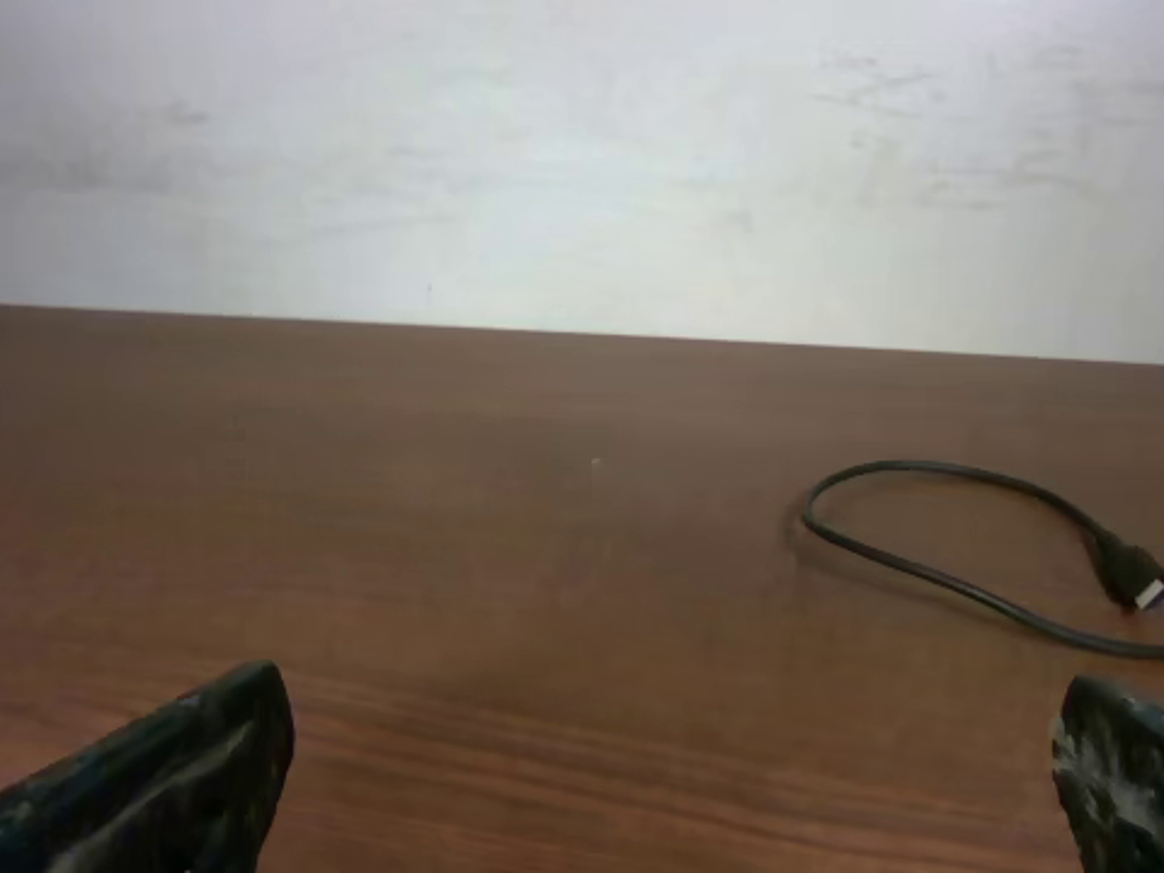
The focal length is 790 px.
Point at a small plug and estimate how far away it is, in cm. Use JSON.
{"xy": [1133, 578], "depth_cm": 35.7}
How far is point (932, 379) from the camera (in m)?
0.570
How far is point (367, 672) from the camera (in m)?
0.335
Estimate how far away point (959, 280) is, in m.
0.580
